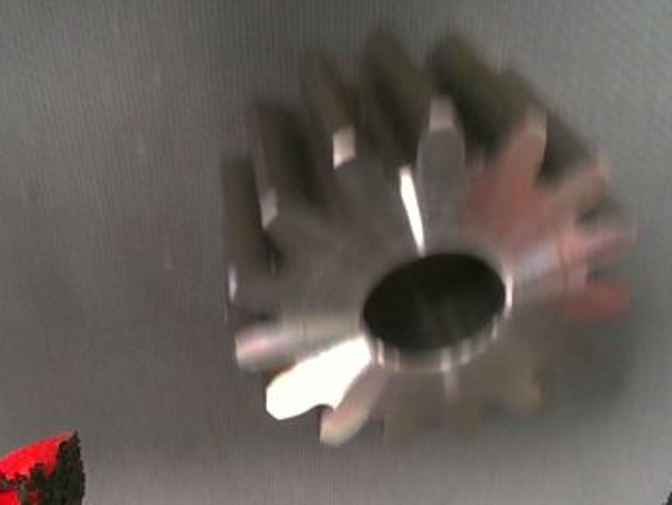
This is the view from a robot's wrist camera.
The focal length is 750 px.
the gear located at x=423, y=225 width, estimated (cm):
3.7
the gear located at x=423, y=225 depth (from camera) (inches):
2.8
